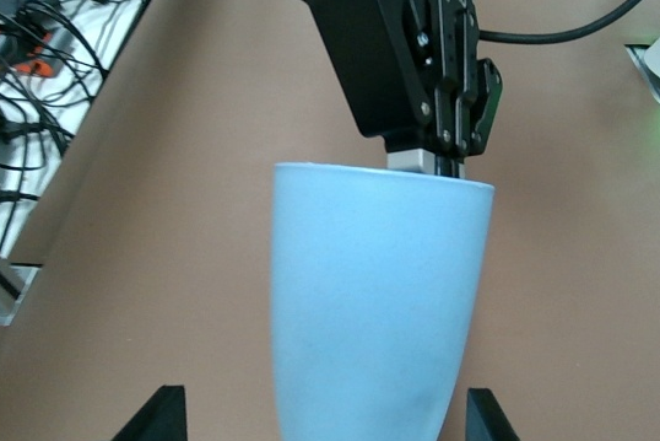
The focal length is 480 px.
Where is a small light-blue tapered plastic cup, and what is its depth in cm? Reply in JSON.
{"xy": [380, 248], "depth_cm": 19.3}
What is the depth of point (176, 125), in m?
0.69
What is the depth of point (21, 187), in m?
0.57
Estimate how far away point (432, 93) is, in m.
0.21
